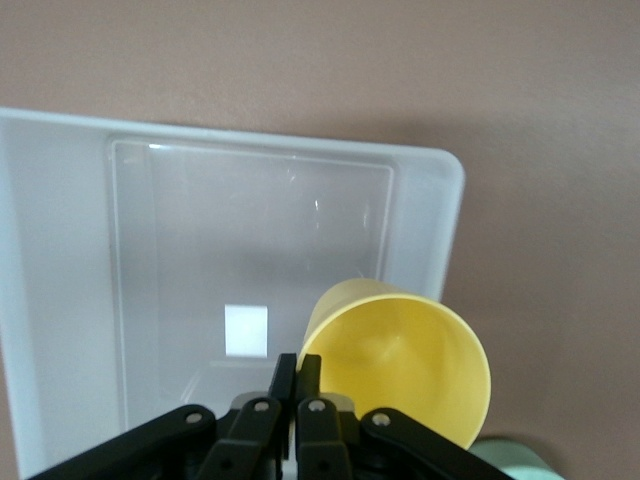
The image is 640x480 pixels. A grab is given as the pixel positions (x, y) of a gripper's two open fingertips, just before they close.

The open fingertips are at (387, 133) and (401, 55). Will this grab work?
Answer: No

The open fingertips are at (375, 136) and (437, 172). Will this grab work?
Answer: No

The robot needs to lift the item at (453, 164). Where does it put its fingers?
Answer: [[403, 190], [410, 116]]

